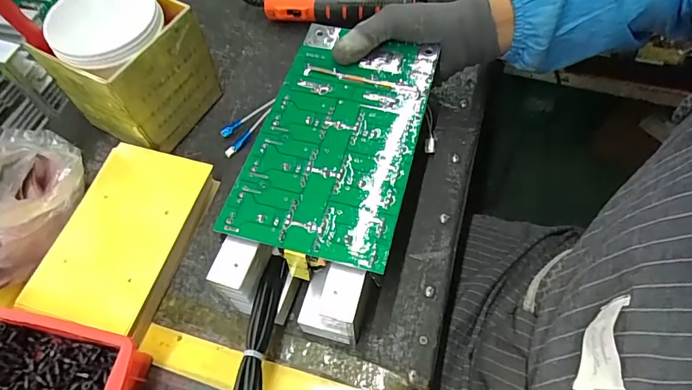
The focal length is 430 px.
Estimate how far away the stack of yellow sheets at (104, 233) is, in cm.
38.2
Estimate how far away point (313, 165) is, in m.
0.342
